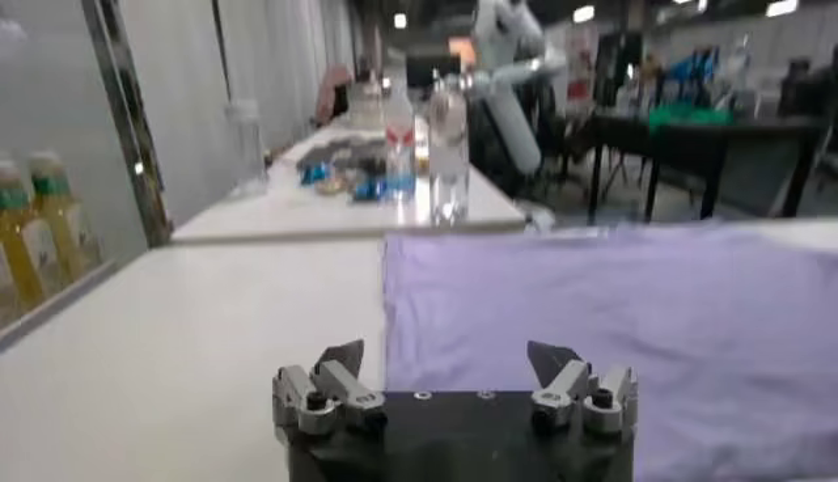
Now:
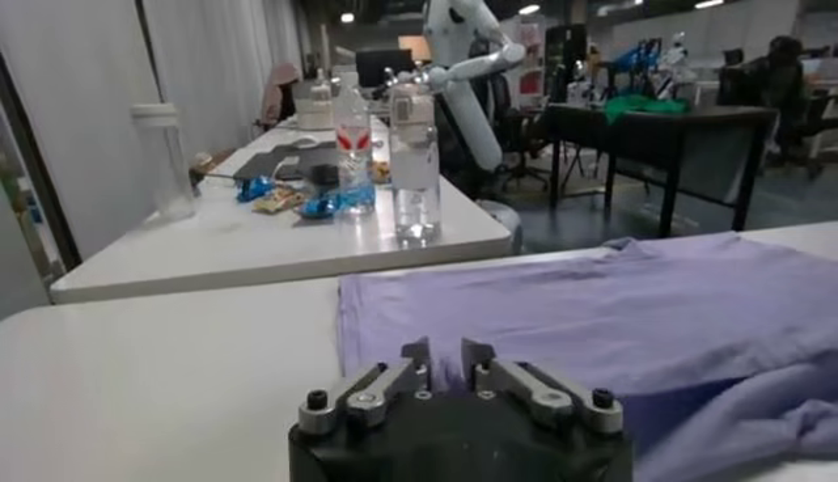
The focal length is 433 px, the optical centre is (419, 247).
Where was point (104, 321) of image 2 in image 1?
[208, 260]
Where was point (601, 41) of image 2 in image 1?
[658, 48]
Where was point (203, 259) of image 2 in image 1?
[276, 225]
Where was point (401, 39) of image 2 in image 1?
[451, 42]
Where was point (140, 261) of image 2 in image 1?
[227, 224]
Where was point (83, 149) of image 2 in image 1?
[163, 139]
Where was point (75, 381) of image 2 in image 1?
[196, 294]
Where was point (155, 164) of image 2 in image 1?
[237, 149]
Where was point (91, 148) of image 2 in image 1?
[169, 138]
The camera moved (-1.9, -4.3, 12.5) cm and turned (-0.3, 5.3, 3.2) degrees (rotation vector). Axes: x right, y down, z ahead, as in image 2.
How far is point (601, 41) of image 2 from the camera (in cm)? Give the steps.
Same point in image 1: (658, 48)
Lens distortion: small
Without the rotation = (658, 48) rotated by (0.3, -5.3, -3.2) degrees = (598, 43)
Shift in x = 598 − 601 = -3 px, too small to triangulate
Depth ≈ 697.8 cm
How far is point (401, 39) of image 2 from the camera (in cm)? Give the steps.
Same point in image 1: (451, 42)
Lens distortion: small
Without the rotation = (451, 42) rotated by (0.3, -5.3, -3.2) degrees = (399, 39)
Shift in x = 399 − 401 = -2 px, too small to triangulate
Depth ≈ 617.7 cm
